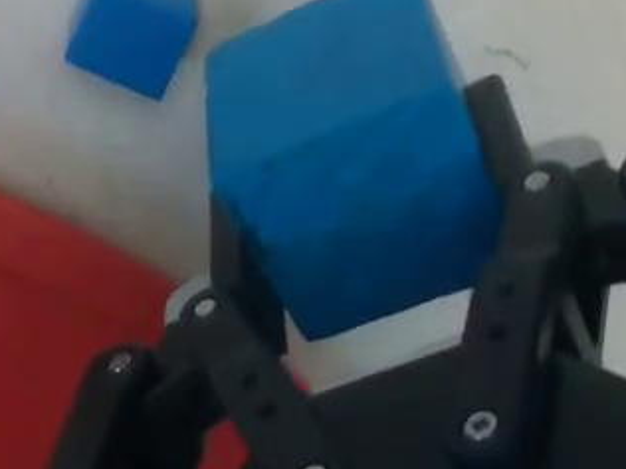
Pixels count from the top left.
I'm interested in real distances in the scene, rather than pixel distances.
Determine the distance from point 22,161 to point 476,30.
145 millimetres

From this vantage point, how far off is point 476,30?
374 millimetres

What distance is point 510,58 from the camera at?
381 millimetres

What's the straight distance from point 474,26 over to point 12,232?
151 millimetres

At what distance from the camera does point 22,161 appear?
381 millimetres

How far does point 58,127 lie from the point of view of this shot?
377 millimetres

